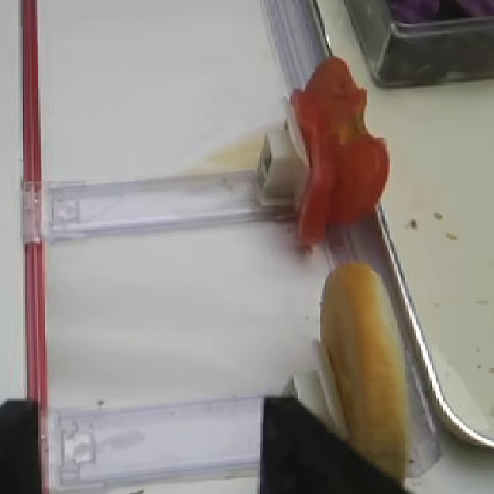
- the tray at (465, 431) left/right of gripper: right
- fingers to the tray at (465, 431) forward along the tool axis (centimetres): 15.5
